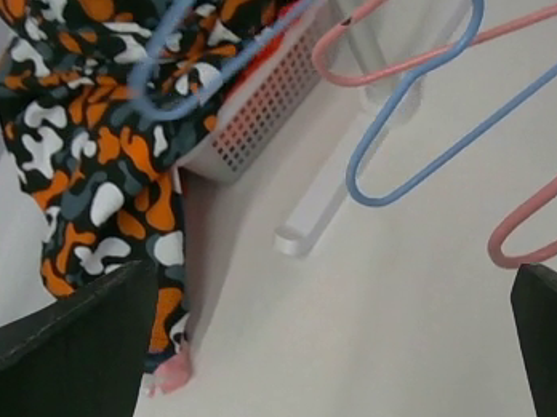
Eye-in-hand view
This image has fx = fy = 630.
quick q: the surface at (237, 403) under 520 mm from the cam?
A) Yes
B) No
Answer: A
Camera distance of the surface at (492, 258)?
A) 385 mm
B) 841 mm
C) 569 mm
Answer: A
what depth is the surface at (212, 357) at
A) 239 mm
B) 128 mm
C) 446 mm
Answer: C
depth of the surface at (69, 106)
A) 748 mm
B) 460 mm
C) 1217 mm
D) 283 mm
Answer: B
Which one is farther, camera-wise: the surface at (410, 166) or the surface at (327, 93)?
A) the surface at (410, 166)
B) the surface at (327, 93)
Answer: B
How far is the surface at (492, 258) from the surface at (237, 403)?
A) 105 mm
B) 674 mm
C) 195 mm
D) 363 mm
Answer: C
